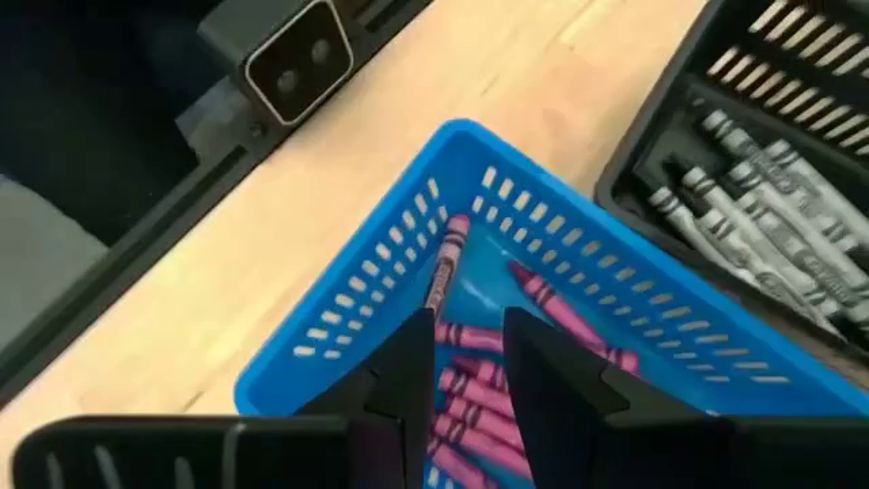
1. Does moving the blue tray at pixel 716,359 to the image centre require increasing its x-coordinate?
no
2. Which border of the image, left or right, is farther from the blue tray at pixel 716,359?
left
